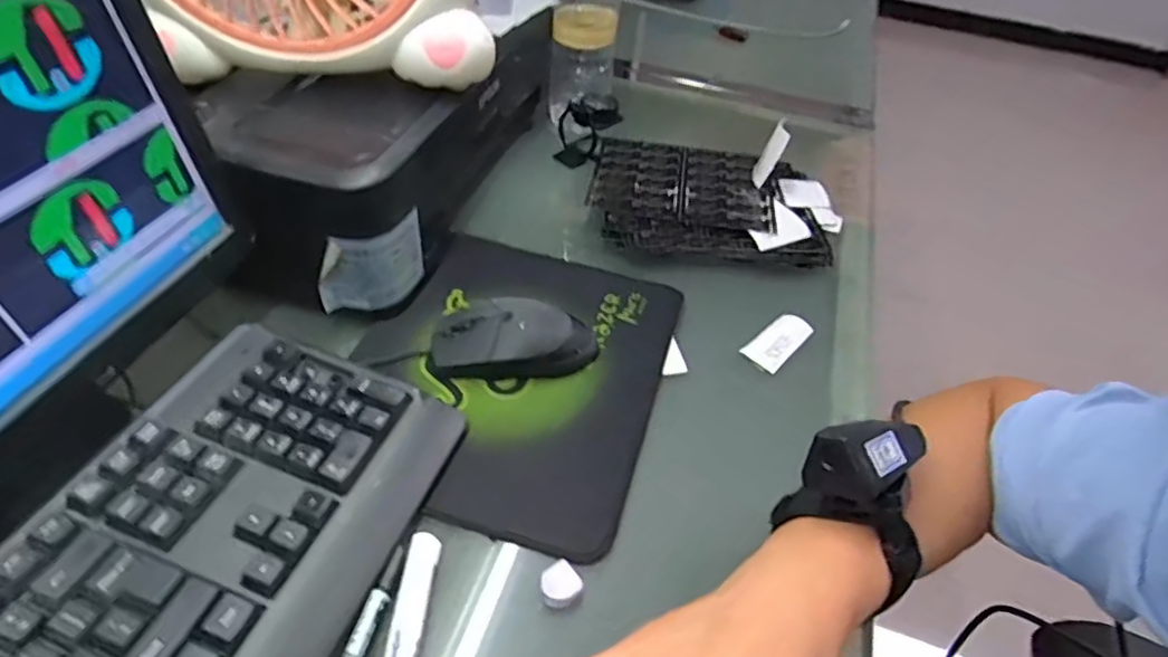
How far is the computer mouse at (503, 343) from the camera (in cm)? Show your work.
Edges: (428, 348), (597, 341)
Actual span ≈ 11.8 cm
Span in pixels = √((597 − 428)² + (348 − 341)²) = 169 px
Focal length ≈ 670 px
Distance = focal length × actual span ÷ span in pixels = 670 × 11.8 ÷ 169 = 46.8 cm
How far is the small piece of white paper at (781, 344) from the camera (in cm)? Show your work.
Edges: (799, 316), (754, 364)
Actual span ≈ 5.0 cm
Span in pixels = √((799 − 754)² + (364 − 316)²) = 66 px
Distance = focal length × actual span ÷ span in pixels = 670 × 5.0 ÷ 66 = 50.8 cm
